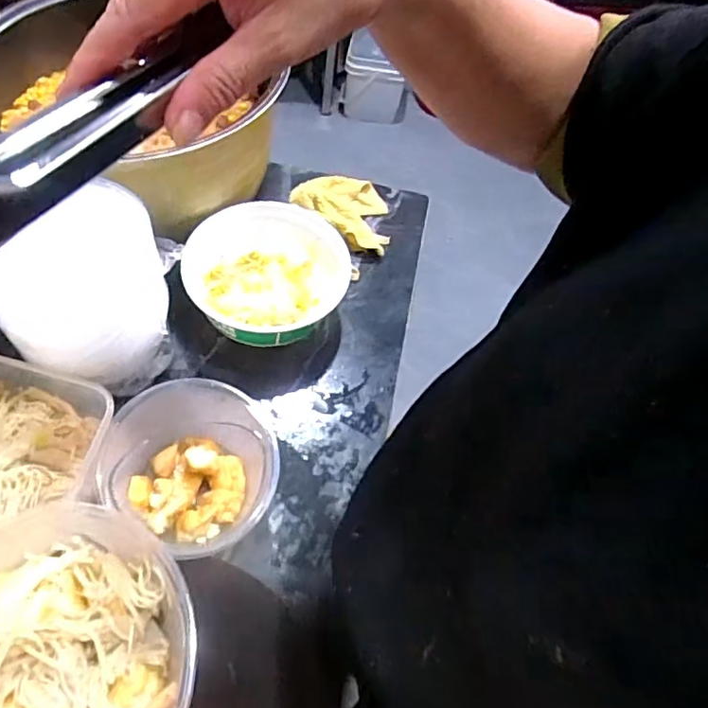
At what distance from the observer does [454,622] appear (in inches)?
15.39

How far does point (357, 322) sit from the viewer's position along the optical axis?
653 millimetres

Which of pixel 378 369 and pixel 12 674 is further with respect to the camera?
pixel 378 369

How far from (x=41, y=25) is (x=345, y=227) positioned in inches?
17.83

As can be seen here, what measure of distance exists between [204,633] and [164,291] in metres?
0.275

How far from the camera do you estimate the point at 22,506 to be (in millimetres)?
467

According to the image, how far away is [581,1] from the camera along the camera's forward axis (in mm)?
2043

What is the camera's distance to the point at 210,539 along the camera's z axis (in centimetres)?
51.0

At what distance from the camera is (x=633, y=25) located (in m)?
0.331

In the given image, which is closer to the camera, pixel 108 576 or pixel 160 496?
pixel 108 576

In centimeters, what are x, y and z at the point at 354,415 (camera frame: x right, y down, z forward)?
(-0.5, 5.5, 59.6)

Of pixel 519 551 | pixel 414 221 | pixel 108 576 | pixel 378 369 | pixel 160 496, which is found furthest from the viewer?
pixel 414 221

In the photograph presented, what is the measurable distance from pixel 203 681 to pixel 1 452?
246mm

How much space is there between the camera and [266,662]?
445mm

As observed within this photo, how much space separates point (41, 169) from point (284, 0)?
4.27 inches

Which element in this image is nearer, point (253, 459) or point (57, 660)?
point (57, 660)

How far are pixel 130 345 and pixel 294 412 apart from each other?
170 millimetres

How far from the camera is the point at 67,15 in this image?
0.644 m

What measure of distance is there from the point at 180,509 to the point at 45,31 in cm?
59.7

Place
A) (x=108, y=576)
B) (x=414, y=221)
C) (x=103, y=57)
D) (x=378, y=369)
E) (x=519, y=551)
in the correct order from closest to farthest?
(x=103, y=57), (x=108, y=576), (x=519, y=551), (x=378, y=369), (x=414, y=221)

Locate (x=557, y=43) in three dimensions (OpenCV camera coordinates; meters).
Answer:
(0.107, -0.169, 0.320)

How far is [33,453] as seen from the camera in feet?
1.608

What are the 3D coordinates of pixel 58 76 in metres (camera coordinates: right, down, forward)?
(-0.387, -0.362, 0.690)
